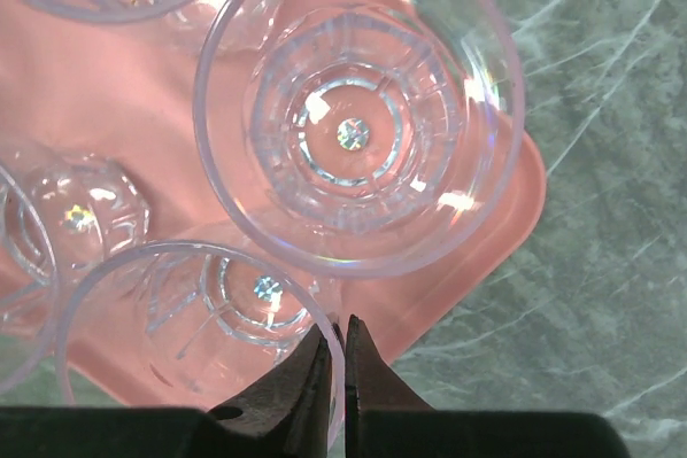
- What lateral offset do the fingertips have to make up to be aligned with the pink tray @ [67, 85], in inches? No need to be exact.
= 5 to the left
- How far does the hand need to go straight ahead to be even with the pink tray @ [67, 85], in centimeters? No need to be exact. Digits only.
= 10
